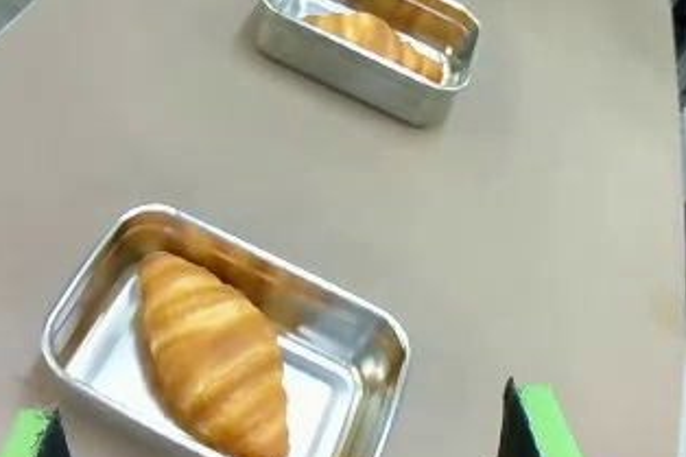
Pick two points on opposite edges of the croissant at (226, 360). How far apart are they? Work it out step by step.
True size ≈ 7.2 cm
Endpoints: (152, 375), (279, 350)
Size in the image = √((279 − 152)² + (375 − 350)²) = 129 px
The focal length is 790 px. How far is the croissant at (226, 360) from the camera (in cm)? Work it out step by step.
Depth = focal length × true size ÷ size in the image = 790 × 7.2 ÷ 129 = 44.1 cm
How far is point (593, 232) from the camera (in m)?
0.63
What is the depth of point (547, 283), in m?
0.58
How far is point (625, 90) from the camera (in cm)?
77.9
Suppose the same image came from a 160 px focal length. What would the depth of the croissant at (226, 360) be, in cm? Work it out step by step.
Depth = focal length × true size ÷ size in the image = 160 × 7.2 ÷ 129 = 8.9 cm
